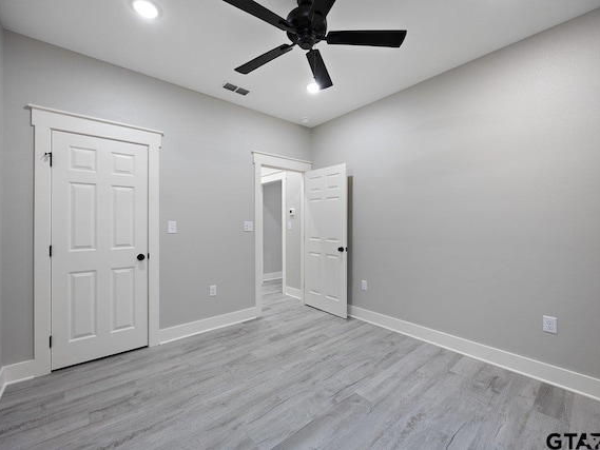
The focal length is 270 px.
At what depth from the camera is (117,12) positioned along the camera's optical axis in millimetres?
1967

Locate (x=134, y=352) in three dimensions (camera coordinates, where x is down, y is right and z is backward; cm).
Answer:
(125, -162, -265)

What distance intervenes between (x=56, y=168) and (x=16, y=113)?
48 centimetres

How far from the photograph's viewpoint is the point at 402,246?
10.4ft

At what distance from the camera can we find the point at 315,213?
13.1 feet

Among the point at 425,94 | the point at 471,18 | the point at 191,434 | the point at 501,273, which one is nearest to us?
the point at 191,434

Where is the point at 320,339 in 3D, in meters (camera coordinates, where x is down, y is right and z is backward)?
(1.24, 0.22, -2.94)

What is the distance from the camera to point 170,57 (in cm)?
250

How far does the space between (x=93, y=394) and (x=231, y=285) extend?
1.62 m

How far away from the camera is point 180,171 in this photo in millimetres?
2994

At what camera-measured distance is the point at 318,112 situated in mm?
3717

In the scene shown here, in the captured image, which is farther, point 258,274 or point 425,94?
point 258,274

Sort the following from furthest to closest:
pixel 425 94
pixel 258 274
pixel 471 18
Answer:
pixel 258 274, pixel 425 94, pixel 471 18

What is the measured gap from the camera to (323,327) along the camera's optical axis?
130 inches

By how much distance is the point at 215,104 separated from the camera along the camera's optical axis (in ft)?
10.7

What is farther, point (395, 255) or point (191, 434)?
point (395, 255)

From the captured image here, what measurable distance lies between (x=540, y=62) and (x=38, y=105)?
4.13m

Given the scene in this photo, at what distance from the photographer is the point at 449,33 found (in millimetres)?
2205

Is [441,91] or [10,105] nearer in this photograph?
[10,105]

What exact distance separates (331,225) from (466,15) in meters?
2.45

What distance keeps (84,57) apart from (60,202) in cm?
135

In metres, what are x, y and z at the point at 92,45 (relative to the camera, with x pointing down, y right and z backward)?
(-1.55, -1.80, -2.33)

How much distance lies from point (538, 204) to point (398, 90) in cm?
186
